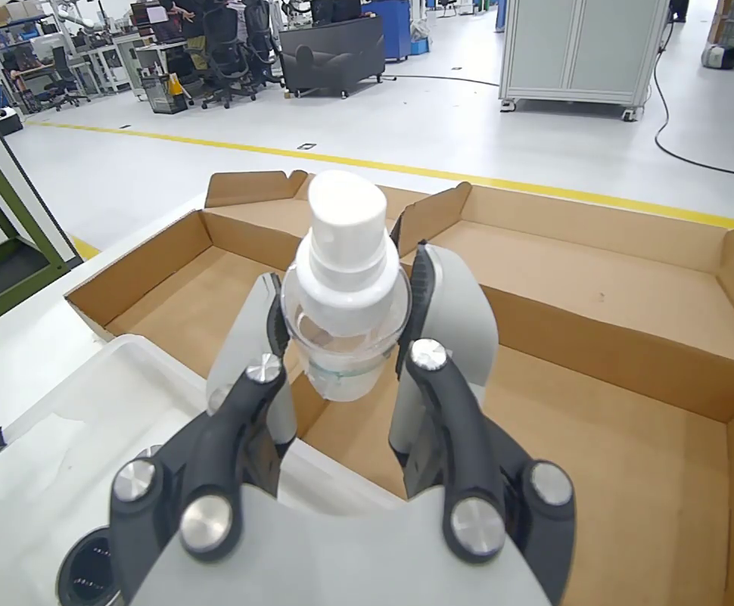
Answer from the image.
What depth does the camera see pixel (304, 83) at? Measure in cm. A rough figure will do. Spell it out.
three hundred thirty-six centimetres
Determine whether pixel (400, 122) or pixel (3, 279) is closer to the camera.
pixel (3, 279)
Depth check: which is nearer the camera, pixel (707, 354) or pixel (361, 158)?
pixel (707, 354)
How far are pixel (433, 107) and pixel (304, 83) from each other? Measure in cm. A rough figure will do. Spell it out.
one hundred forty-six centimetres
How much extra depth does pixel (482, 1) have over pixel (433, 107)? Measure in cm. A rough figure will do. Spell it out.
one hundred seventy-eight centimetres
What's the length of the vector from pixel (3, 279) to pixel (361, 158)? Measure in cm. A rough figure will do. Spell it out.
one hundred seventy-eight centimetres
